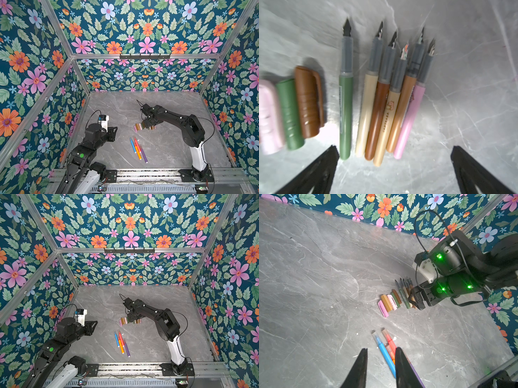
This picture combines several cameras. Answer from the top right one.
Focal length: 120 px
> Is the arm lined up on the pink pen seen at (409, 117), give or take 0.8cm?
Nope.
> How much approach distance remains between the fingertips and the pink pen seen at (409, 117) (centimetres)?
3.1
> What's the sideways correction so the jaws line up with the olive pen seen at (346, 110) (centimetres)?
left 4.2
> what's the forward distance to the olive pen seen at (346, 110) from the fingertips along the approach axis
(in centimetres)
2.5
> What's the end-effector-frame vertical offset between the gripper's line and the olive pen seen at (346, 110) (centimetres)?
up 1.9
